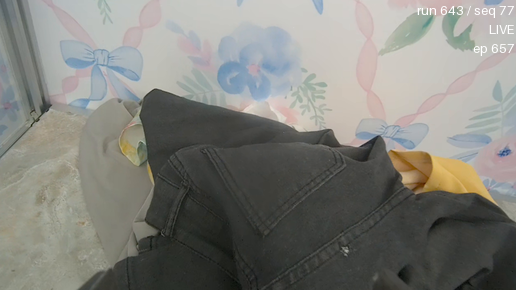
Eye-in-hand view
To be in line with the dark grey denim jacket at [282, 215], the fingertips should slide 3.6 centimetres to the right.
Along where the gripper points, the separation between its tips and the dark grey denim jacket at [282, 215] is 12.4 centimetres.
